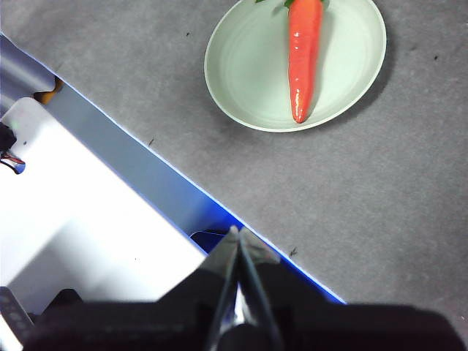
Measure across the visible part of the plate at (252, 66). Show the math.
Real span: about 19.3 cm
Edges: (205, 66), (381, 66)
Apparent span = 381 - 205 = 176 px
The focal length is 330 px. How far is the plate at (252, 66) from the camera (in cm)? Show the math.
Depth = focal length * real span / apparent span = 330 * 19.3 / 176 = 36.2 cm
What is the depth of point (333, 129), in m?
0.350
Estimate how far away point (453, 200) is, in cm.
29.7
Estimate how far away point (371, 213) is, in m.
0.313
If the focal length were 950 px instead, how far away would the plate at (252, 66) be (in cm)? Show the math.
Depth = focal length * real span / apparent span = 950 * 19.3 / 176 = 104.2 cm
